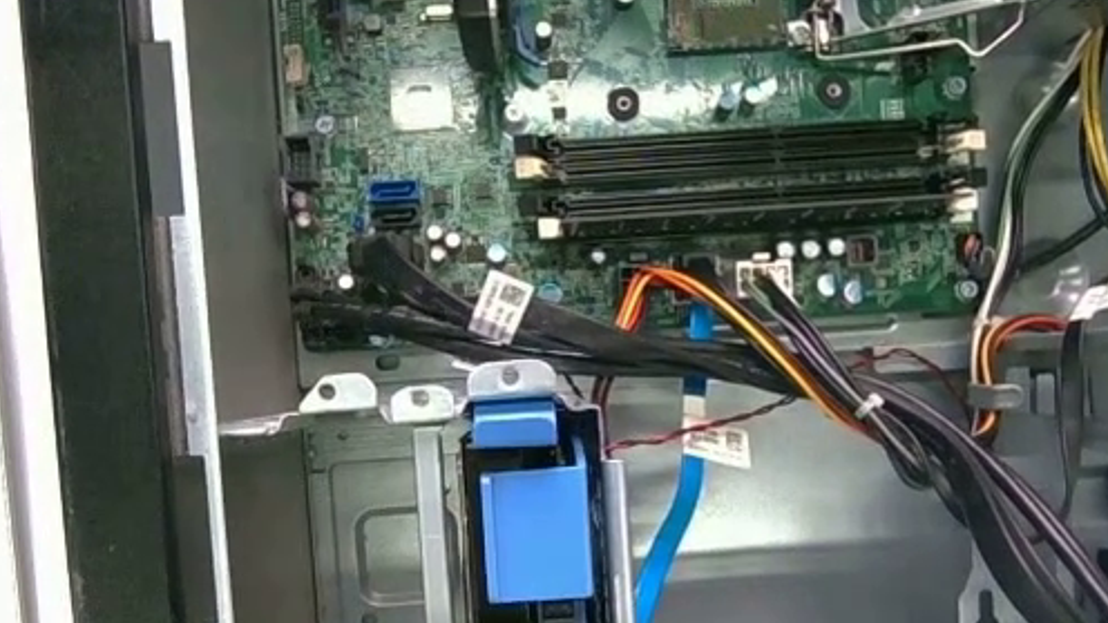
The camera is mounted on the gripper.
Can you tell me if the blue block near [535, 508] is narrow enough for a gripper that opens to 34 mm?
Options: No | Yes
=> Yes
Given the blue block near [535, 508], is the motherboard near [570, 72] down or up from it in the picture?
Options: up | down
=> up
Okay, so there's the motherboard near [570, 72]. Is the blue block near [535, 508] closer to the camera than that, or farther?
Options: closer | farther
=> closer
